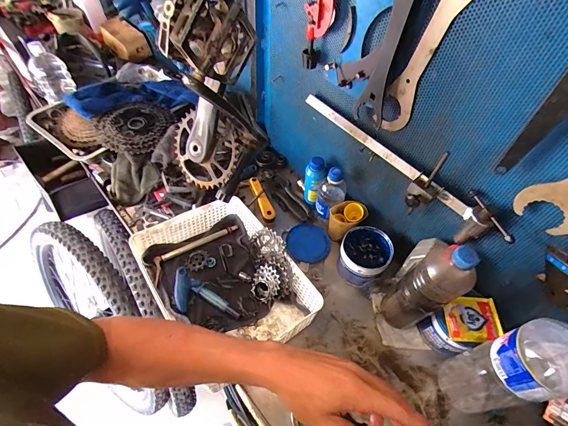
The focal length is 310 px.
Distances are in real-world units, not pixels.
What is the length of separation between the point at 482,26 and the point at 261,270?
0.525 meters

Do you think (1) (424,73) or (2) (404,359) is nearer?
(1) (424,73)

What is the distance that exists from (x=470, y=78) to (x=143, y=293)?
81.8cm

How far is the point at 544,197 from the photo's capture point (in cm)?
40.7

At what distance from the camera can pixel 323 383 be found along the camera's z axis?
12.64 inches

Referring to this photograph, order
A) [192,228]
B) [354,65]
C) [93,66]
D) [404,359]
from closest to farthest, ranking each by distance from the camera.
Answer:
[354,65], [404,359], [192,228], [93,66]

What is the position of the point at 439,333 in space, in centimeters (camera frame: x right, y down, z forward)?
(27.7, 21.4, 55.5)

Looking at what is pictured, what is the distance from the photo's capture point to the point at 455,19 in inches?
15.46

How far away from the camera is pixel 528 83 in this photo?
0.385m

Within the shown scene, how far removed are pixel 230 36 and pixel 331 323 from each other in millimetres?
530

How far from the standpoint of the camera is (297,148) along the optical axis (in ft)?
2.717

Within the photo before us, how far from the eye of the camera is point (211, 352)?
0.361 m

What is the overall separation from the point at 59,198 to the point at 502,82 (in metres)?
1.144

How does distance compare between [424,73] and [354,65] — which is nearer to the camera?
[424,73]

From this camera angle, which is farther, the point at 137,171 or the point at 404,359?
the point at 137,171

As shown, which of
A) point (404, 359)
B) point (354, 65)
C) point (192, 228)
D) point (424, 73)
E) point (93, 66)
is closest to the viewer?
point (424, 73)

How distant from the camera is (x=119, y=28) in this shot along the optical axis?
1.234 meters

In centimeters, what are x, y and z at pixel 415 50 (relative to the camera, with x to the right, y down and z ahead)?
(18.7, -22.9, 44.3)

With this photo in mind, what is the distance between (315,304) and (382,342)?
0.147m

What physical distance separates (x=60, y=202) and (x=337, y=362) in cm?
102.1

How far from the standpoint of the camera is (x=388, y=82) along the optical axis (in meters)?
0.500

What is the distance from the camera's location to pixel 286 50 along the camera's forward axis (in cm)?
66.2

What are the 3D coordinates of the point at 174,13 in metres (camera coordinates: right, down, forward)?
(-0.125, -0.228, 0.356)
